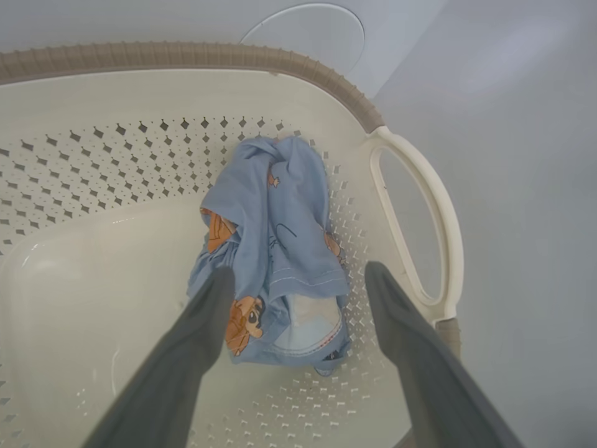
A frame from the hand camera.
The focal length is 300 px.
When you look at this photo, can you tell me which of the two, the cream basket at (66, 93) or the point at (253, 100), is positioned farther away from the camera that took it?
point at (253, 100)
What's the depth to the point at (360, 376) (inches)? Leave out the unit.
8.1
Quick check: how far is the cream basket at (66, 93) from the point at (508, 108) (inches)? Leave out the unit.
19.7
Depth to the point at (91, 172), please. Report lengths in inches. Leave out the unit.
8.8
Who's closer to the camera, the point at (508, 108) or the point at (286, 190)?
point at (286, 190)
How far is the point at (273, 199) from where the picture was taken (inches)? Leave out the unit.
8.4
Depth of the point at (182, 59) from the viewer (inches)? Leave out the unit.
6.6
